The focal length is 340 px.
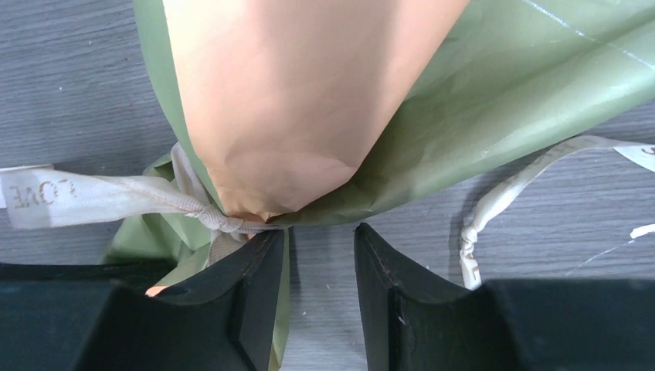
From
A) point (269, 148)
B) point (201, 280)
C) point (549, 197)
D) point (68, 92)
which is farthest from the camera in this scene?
point (68, 92)

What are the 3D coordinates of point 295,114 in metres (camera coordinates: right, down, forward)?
(-0.009, -0.024, 0.106)

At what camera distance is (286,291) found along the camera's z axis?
0.184 meters

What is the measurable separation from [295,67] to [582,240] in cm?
16.6

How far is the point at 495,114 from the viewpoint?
0.425 ft

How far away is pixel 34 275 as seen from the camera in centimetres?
14.2

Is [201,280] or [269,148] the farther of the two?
[269,148]

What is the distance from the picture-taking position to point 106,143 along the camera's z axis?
0.191 metres

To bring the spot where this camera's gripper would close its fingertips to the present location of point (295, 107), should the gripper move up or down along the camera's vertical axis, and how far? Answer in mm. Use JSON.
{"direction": "up", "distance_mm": 44}

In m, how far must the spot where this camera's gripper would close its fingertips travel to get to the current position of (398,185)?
0.041

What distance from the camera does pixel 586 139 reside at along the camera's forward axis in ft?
0.495

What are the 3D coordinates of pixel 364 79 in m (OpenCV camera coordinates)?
(0.012, -0.032, 0.098)

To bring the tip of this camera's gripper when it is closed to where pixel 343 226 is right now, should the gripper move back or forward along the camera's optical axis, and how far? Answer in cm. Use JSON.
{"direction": "forward", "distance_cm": 3.2}

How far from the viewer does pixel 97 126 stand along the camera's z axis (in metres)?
0.189

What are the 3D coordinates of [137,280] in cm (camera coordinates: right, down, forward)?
(-9.5, 4.6, 16.9)

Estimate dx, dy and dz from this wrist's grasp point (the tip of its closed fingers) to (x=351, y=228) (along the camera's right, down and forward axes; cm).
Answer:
(1.8, 0.3, 3.2)

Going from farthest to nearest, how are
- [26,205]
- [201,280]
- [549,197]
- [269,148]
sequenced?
[549,197] → [26,205] → [269,148] → [201,280]

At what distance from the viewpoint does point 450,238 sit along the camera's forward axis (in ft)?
0.574

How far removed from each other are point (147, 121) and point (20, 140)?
8.6cm

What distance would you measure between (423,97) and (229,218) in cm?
9.9

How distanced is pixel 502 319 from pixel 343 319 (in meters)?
0.173

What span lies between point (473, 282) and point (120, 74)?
0.218m

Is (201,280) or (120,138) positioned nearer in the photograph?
(201,280)

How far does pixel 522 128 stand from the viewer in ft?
0.407

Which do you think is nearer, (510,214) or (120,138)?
(510,214)

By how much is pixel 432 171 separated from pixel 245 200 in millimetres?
76

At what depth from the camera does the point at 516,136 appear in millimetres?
125
